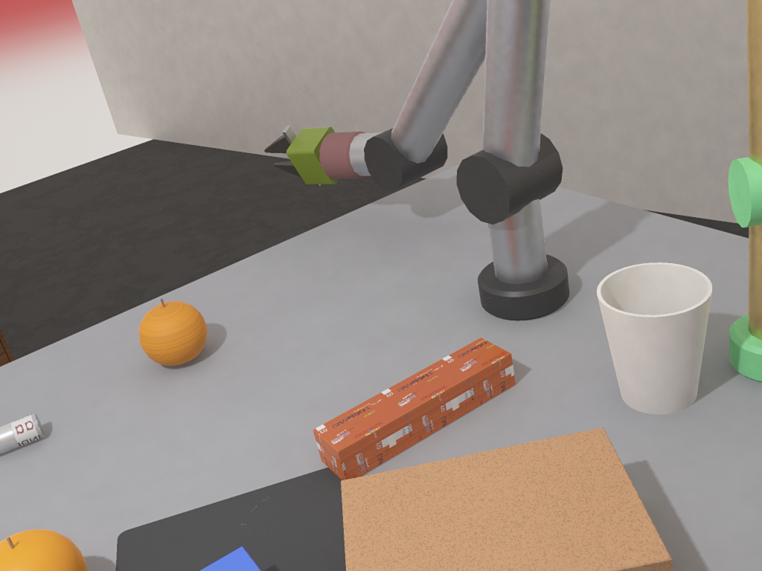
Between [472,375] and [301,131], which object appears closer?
[472,375]

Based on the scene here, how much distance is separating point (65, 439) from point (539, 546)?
0.531m

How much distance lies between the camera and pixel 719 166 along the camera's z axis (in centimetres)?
270.0

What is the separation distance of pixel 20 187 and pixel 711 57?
3.605 m

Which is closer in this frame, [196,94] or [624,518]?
[624,518]

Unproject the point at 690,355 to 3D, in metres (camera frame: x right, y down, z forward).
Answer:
(0.250, 0.057, 0.694)

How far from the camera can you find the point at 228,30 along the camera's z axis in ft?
13.354

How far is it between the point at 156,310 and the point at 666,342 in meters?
0.533

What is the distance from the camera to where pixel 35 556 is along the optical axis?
0.612 metres

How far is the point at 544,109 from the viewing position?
3053 mm

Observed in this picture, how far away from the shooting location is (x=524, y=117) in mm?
804

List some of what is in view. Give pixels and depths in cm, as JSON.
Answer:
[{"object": "box", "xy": [414, 409], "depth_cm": 73.9}]

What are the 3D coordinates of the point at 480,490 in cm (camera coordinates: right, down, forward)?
(6.8, 14.1, 59.2)

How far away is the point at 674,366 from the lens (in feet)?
2.280

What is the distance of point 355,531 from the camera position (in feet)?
1.902

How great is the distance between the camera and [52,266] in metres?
3.540

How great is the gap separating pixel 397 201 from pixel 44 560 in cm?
76.6
